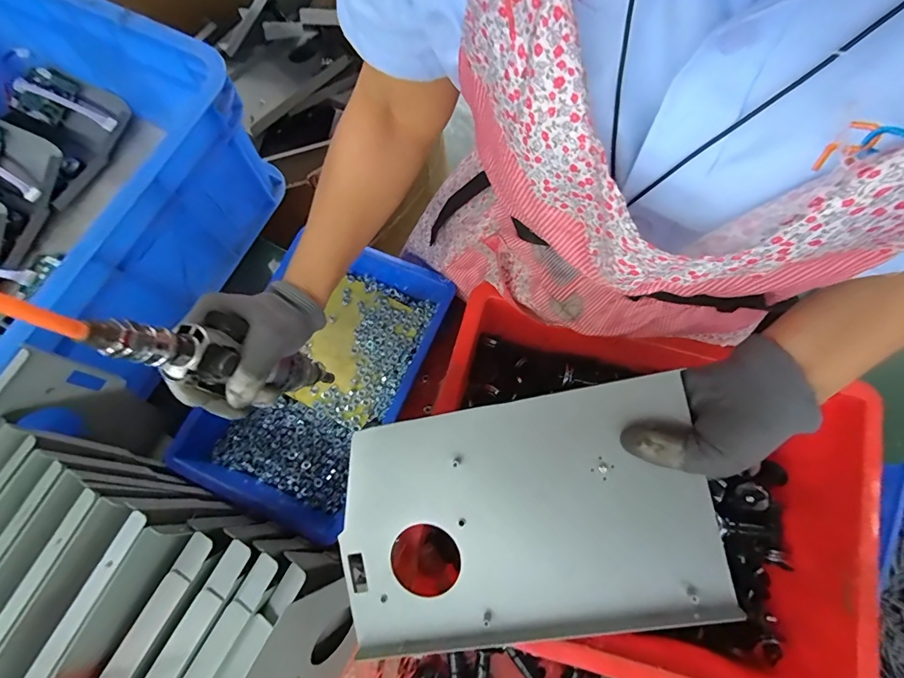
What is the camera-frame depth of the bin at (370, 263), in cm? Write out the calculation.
Opposite edges: (376, 250), (242, 508)
Physical size parallel to the image plane ≈ 32.8 cm
Size in the image = √((376 - 242)² + (508 - 250)²) = 291 px
Focal length ≈ 430 px
Depth = focal length × physical size / size in the image = 430 × 32.8 / 291 = 48.5 cm
